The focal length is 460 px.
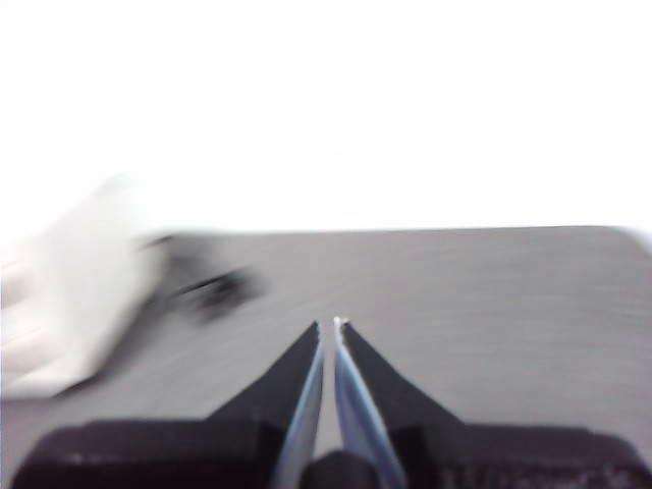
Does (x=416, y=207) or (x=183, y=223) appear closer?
(x=416, y=207)

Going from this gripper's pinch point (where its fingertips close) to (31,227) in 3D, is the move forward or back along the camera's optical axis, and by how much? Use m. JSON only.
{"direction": "forward", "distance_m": 0.263}

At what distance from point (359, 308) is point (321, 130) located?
0.947ft

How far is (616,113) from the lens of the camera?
66.8 centimetres

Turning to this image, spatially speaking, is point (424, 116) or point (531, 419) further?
point (424, 116)

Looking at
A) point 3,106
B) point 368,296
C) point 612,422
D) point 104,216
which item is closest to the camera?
point 612,422

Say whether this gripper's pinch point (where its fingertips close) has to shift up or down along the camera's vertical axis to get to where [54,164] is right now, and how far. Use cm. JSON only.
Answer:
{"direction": "up", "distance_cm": 11.7}

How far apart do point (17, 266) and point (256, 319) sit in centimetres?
27.1

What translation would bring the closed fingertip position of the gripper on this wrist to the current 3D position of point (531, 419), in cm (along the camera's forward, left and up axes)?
(31.4, -19.1, -14.5)

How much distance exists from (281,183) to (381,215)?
177 mm

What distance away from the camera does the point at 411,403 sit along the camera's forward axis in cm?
8.6

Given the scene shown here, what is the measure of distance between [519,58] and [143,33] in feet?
1.759

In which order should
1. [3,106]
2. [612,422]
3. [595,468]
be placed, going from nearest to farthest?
[595,468]
[612,422]
[3,106]

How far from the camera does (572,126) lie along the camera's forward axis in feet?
2.238

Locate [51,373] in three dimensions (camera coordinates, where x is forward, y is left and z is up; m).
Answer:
(0.467, 0.286, -0.132)

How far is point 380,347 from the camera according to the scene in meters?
0.541

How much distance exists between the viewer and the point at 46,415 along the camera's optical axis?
18.71 inches

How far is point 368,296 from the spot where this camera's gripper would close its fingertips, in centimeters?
49.9

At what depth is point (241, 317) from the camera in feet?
1.971

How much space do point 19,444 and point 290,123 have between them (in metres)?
0.526

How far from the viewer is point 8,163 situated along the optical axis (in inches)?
21.32

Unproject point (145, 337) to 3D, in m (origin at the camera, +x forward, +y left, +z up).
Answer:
(0.572, 0.235, -0.118)

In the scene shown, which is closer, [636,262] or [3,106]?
[636,262]

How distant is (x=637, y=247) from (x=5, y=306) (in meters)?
0.823

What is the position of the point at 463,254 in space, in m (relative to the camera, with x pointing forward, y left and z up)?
(0.713, -0.200, -0.017)

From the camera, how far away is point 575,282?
63.5 centimetres

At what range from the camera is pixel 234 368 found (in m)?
0.521
